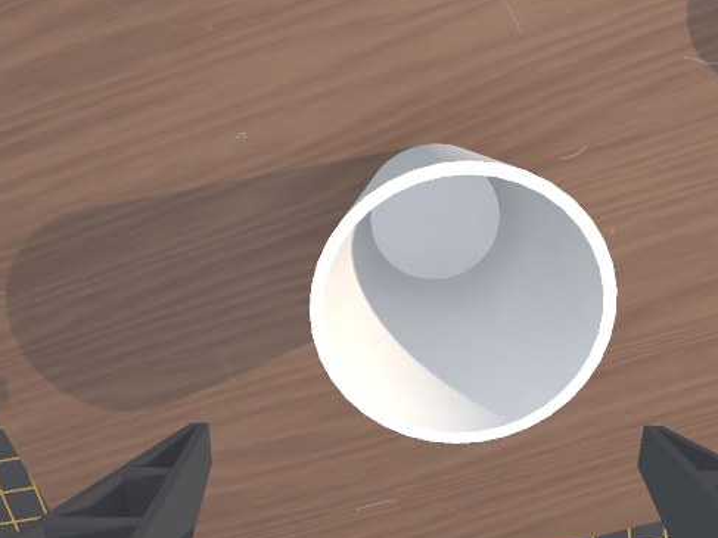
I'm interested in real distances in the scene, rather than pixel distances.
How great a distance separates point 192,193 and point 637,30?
15.3 cm

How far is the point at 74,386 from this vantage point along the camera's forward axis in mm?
266

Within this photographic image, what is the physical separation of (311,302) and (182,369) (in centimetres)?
11.9

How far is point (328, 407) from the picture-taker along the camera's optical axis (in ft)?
0.876

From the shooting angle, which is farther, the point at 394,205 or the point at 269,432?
the point at 269,432

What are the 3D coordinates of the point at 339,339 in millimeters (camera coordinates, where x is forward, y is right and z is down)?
(175, -5, 18)

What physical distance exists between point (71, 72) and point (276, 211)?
0.258 feet

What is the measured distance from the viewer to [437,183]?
23.3cm

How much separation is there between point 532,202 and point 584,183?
0.059 meters

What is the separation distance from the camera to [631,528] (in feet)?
0.930

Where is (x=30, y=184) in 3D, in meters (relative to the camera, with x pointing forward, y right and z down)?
(0.240, -0.112, -0.029)

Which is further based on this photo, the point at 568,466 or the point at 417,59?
the point at 568,466

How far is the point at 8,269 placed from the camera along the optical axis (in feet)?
0.823

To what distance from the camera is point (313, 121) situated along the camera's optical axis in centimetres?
23.1

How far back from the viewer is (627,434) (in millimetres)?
268

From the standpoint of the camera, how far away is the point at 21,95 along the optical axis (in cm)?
23.0

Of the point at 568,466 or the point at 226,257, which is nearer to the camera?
the point at 226,257
